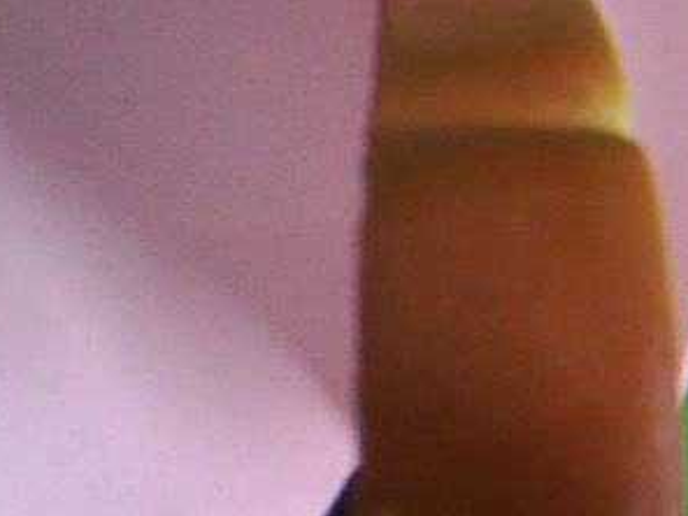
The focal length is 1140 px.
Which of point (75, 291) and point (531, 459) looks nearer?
point (531, 459)

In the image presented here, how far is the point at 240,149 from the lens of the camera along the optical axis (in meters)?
0.172

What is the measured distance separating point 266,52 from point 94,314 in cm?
4.5

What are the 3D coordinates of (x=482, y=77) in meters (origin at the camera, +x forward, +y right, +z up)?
(0.075, 0.009, 0.012)

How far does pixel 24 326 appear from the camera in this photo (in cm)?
16.7

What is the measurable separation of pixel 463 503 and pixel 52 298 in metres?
0.115

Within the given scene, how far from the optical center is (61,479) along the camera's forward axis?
0.179 metres

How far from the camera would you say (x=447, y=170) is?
6.7 centimetres

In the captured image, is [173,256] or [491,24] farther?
[173,256]

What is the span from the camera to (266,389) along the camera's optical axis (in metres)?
0.190

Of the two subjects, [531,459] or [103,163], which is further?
[103,163]

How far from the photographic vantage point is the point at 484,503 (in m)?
0.062

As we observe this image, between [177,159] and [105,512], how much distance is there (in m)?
0.058

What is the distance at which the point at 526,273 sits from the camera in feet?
0.208

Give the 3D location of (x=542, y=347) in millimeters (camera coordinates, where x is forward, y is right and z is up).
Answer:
(62, 11, -5)

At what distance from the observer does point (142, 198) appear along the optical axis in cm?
16.8

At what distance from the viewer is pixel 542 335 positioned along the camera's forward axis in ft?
0.204

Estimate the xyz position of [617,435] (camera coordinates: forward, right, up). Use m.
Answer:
(0.062, 0.015, -0.010)

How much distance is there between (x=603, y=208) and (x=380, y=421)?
0.018 meters

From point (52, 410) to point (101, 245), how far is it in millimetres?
26
